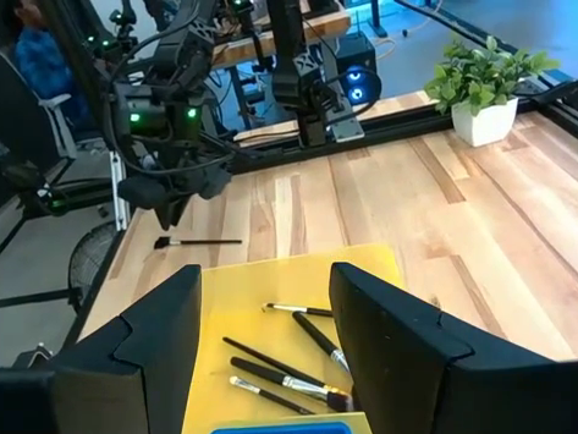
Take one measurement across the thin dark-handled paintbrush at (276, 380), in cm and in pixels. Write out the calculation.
True span ~ 13.4 cm
Opposite edges: (230, 364), (354, 407)
Span in pixels = sqrt((354 - 230)**2 + (407 - 364)**2) = 131 px
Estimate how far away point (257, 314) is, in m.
0.480
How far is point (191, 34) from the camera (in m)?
0.502
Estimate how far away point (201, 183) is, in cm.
55.9
